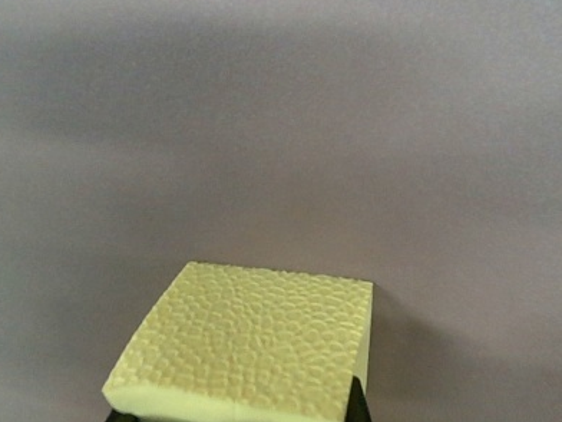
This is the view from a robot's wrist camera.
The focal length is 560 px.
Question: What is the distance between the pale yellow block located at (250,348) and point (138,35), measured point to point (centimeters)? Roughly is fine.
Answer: around 9 centimeters

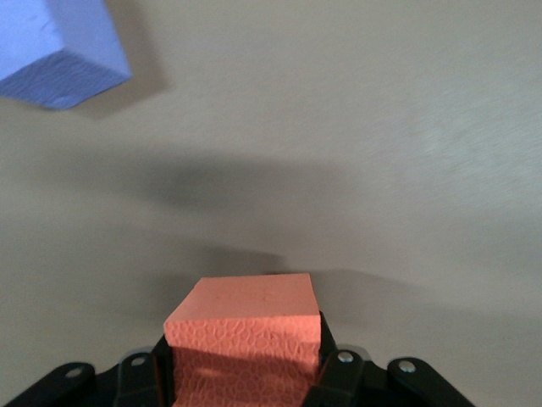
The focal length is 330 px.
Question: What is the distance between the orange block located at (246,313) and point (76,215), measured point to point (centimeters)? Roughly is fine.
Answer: around 19 centimeters

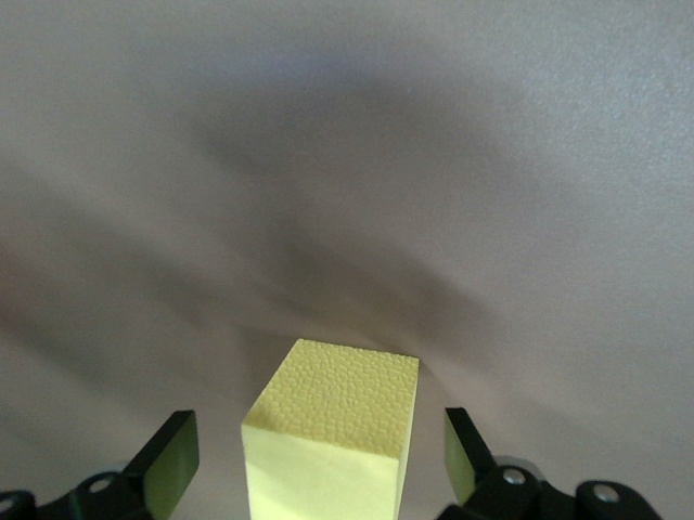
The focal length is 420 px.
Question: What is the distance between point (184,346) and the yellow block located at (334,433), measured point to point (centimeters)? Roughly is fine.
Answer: around 12 centimeters

